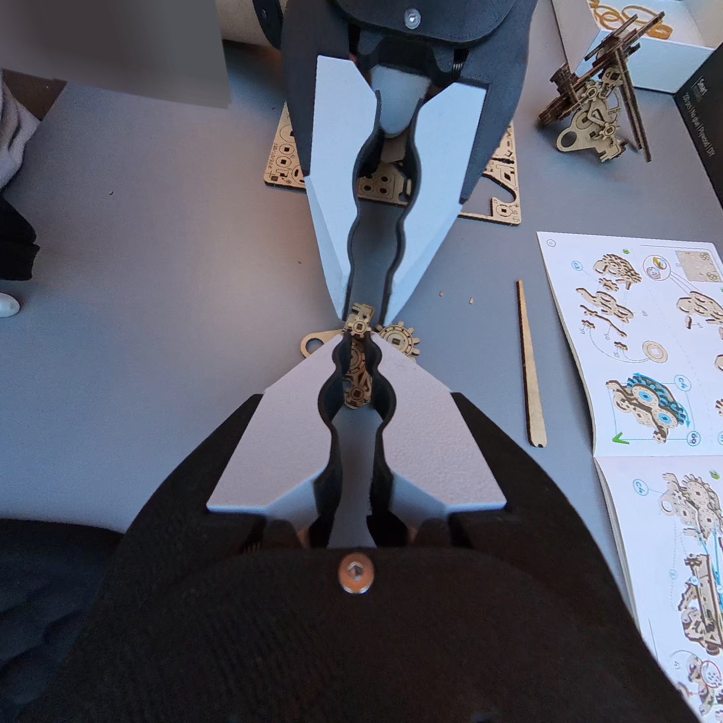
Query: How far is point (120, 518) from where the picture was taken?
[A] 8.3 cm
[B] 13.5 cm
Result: [B]
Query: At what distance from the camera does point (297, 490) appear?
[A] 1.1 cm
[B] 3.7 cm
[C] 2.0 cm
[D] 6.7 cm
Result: [D]
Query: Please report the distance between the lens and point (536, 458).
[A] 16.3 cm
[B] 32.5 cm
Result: [A]
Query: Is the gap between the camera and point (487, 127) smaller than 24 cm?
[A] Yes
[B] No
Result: [A]
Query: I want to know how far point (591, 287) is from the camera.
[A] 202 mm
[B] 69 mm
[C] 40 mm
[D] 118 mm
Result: [A]
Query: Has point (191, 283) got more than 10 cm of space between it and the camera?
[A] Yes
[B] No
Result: [A]
